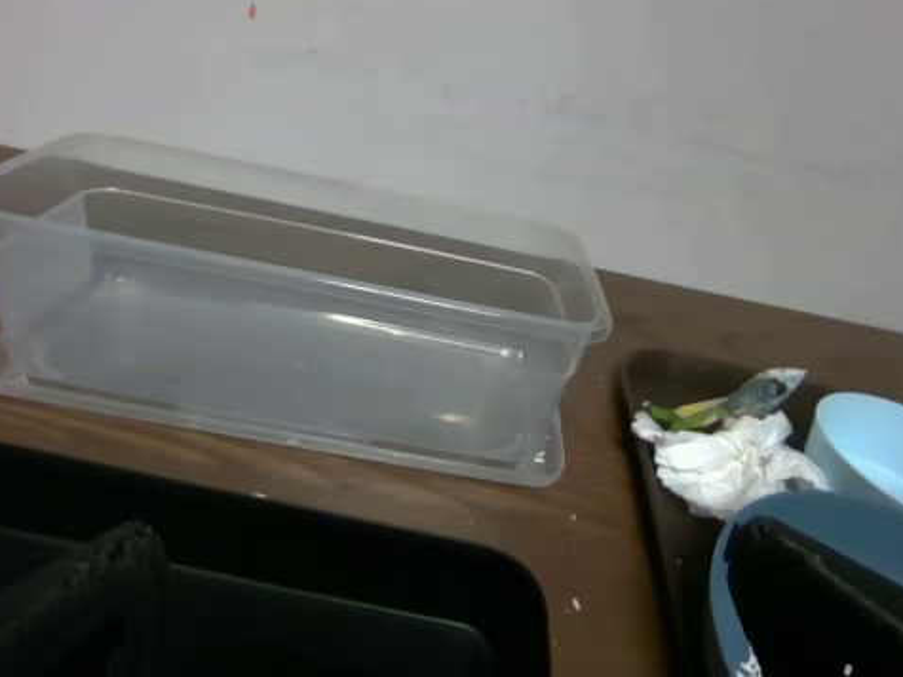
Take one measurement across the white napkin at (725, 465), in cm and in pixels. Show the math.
Physical span ~ 9.5 cm
Edge pixels: (657, 466), (815, 464)
Span in the image = sqrt((815 - 657)**2 + (466 - 464)**2) = 158 px
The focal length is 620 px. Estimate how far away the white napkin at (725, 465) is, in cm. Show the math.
Distance from the camera = focal length * physical span / span in the image = 620 * 9.5 / 158 = 37.3 cm
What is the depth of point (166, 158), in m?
0.390
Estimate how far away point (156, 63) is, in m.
0.552
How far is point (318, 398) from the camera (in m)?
0.329
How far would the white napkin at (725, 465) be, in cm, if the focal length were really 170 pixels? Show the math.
Distance from the camera = focal length * physical span / span in the image = 170 * 9.5 / 158 = 10.2 cm
